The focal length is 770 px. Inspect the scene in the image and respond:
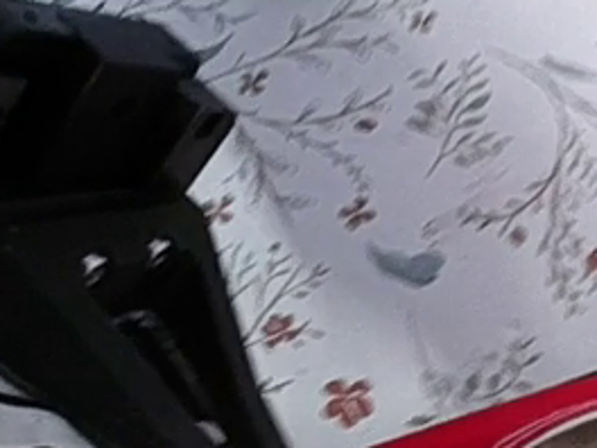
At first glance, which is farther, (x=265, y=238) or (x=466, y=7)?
(x=466, y=7)

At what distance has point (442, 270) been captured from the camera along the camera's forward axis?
0.251m

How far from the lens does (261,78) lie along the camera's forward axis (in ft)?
1.052

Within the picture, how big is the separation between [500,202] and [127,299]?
15.0 centimetres

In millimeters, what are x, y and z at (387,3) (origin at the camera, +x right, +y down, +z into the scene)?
(40, -94, 320)

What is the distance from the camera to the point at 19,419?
0.118 m

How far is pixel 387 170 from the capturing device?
27.7 cm

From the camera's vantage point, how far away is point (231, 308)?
0.519ft

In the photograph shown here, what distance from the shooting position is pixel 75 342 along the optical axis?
0.118 meters

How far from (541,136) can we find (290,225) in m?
0.096

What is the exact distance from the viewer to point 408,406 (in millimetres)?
231

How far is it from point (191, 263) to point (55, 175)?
0.036 meters

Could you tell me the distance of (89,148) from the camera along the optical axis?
13.9 centimetres

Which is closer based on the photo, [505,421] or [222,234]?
[505,421]

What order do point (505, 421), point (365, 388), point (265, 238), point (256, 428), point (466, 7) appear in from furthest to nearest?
point (466, 7), point (265, 238), point (365, 388), point (505, 421), point (256, 428)

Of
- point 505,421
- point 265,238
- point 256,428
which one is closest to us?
point 256,428

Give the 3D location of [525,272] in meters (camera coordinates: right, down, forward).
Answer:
(0.073, 0.015, 0.241)

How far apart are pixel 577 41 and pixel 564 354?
125 mm

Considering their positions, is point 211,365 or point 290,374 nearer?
point 211,365

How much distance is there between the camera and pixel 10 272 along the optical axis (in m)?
0.116

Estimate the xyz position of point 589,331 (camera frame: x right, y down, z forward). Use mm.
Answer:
(90, 32, 225)
